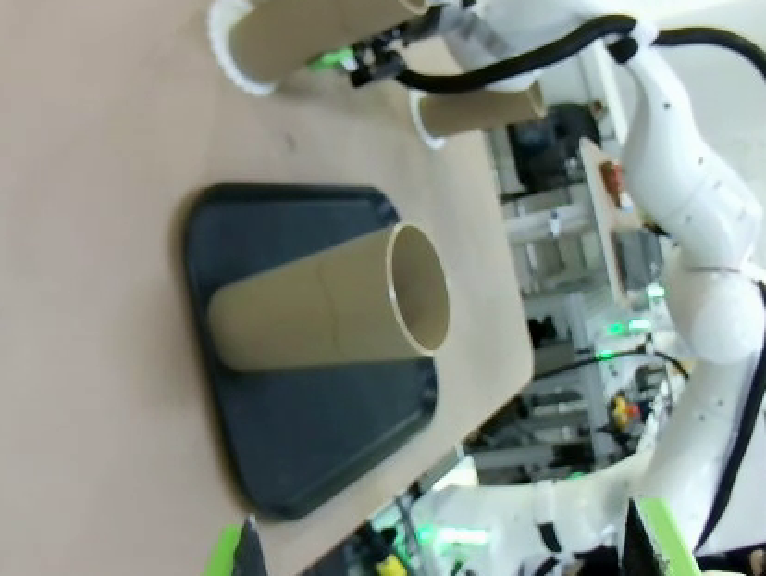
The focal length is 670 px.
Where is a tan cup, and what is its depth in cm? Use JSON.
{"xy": [365, 299], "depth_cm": 39.2}
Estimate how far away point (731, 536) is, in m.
2.024
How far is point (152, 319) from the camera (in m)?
0.426
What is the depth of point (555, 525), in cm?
90.9
